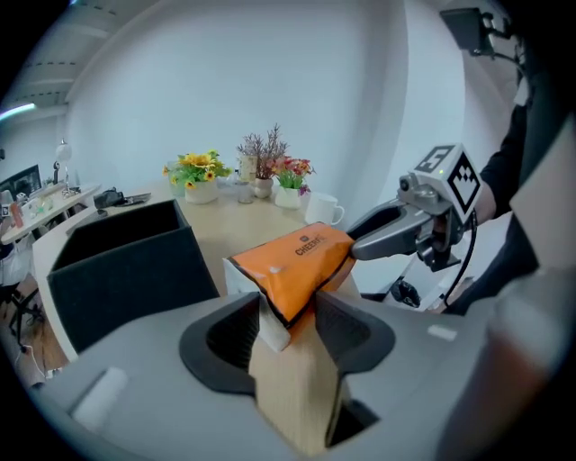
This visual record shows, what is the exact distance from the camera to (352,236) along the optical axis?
0.186 metres

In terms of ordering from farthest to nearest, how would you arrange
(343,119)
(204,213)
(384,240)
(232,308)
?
(343,119) → (204,213) → (384,240) → (232,308)

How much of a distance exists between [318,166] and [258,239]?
738 millimetres

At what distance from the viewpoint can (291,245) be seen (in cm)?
11.9

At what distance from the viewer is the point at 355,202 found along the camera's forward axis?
3.062 feet

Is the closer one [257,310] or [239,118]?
[257,310]

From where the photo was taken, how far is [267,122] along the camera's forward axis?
720 millimetres

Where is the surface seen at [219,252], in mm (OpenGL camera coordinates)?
(-137, -48, -253)

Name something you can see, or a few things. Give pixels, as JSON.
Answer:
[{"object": "container", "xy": [126, 262]}]

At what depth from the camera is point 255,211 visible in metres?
0.450

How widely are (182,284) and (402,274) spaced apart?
1.719 metres

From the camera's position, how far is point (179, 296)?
12.4 cm

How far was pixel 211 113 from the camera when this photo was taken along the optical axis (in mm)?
684

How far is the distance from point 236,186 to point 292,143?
455mm

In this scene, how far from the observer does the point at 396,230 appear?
0.406ft

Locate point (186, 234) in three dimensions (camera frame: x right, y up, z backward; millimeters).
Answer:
(-123, -7, -144)

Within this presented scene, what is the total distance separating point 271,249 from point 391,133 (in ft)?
3.055

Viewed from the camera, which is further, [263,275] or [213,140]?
[213,140]
